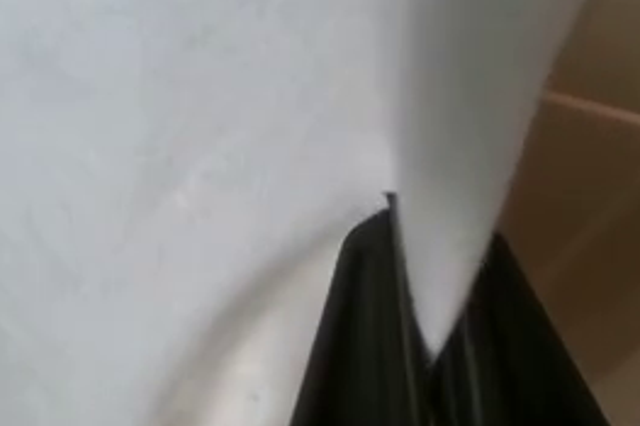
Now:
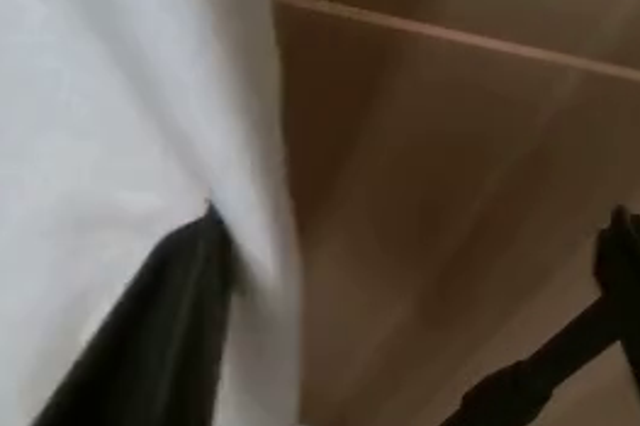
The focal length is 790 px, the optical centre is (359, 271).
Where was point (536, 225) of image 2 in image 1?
[624, 291]
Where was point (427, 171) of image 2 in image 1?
[512, 228]
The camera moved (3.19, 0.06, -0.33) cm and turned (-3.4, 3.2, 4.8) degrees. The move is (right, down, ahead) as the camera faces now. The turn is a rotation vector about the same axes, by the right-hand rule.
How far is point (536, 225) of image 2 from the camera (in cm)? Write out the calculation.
Same point in image 1: (624, 291)
Lens distortion: small
With the camera's turn undone = (624, 291) rotated by (3.4, -3.2, -4.8) degrees = (575, 224)
Disparity in x = 575 - 536 = 39 px
Pixels from centre = 575 - 359 = 216 px
Depth = (focal length * move right - pixels from centre * move ahead) / disparity = (790 * 3.19 - 216 * (-0.33)) / 39 = (2520.1 - (-71.28)) / 39 = 2591.38 / 39 = 66.4 cm
